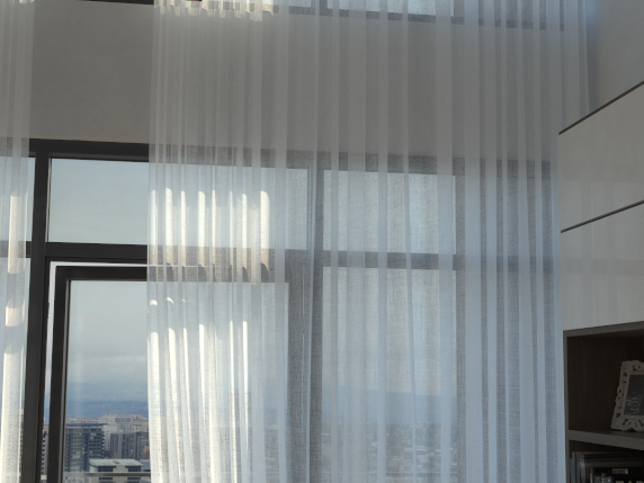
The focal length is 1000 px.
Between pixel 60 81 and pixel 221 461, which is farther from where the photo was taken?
pixel 60 81

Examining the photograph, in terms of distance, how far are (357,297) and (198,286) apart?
0.66m

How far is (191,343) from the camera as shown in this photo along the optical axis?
3925 millimetres

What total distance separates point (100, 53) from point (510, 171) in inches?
73.2

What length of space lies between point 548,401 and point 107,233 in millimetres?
2044

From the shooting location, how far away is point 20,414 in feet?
12.7

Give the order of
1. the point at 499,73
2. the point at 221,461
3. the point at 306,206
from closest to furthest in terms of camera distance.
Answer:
1. the point at 221,461
2. the point at 306,206
3. the point at 499,73

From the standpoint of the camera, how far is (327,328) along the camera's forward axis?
4.10m

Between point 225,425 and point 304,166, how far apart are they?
3.61 ft

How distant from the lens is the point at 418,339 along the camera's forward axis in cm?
428

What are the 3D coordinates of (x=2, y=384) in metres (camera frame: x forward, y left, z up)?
(3.86, 1.24, -0.56)

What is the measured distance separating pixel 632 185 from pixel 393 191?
3.91ft

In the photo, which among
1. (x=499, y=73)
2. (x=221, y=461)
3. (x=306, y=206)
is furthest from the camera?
(x=499, y=73)

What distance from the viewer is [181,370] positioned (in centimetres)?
391

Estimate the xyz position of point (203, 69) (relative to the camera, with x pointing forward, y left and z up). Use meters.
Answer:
(4.26, 0.51, 0.73)

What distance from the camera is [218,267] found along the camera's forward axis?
4.02 meters

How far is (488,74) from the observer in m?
4.37

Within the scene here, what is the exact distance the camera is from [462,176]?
429 centimetres

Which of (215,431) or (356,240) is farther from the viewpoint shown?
(356,240)

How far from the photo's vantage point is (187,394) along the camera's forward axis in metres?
4.00

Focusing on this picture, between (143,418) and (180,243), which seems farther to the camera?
(143,418)

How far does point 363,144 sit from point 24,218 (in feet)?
4.66

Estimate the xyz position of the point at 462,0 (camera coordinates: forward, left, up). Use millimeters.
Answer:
(4378, -609, 1048)
